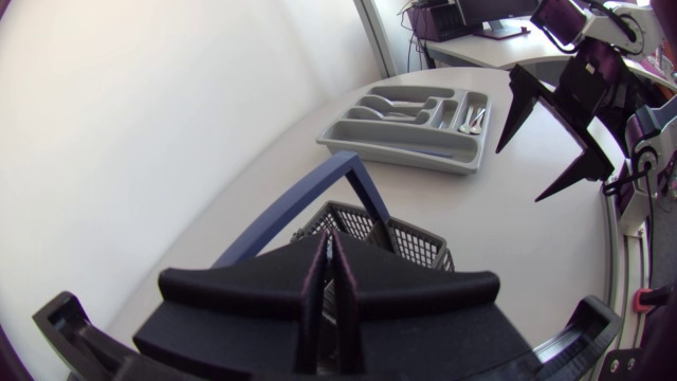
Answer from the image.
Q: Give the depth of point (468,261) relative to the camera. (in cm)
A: 26.2cm
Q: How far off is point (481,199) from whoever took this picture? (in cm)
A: 32.2cm
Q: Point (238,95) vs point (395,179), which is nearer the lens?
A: point (395,179)
